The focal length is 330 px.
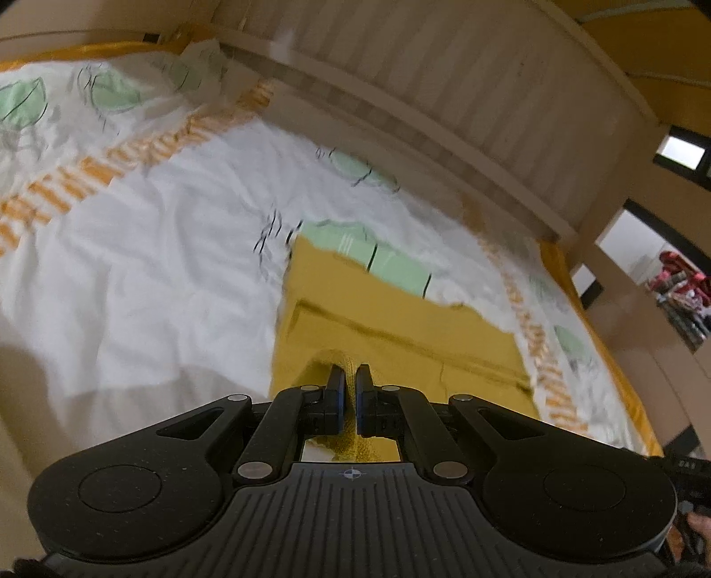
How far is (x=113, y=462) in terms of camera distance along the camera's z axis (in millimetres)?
53

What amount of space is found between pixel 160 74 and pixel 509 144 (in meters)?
1.18

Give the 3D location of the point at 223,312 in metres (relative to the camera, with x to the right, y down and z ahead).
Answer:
(-0.114, 0.013, 0.279)

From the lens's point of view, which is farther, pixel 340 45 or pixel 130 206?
pixel 340 45

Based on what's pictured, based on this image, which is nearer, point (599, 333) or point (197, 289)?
point (197, 289)

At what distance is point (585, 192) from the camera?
3.657 feet

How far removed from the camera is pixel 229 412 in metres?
0.08

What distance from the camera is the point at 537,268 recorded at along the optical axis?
1.00m

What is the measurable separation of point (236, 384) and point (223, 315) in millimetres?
70

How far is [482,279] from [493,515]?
0.67 m

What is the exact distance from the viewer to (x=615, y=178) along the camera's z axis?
1.02m

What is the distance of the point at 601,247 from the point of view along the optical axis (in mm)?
1032

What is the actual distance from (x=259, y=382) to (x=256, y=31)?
1.26 m

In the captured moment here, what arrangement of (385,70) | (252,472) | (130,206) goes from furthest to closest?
(385,70), (130,206), (252,472)

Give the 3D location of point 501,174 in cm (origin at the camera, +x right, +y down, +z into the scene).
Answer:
(56.7, -46.5, 110.4)

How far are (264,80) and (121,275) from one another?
974 mm

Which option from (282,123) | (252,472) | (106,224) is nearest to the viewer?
(252,472)

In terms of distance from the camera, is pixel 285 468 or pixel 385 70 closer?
pixel 285 468

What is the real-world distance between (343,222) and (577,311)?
0.82 m

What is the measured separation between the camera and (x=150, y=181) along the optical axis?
1.185 feet

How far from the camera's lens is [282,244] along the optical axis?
0.42m

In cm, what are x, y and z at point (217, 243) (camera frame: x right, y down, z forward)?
(-14.9, -6.1, 34.7)

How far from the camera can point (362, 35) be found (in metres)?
0.90
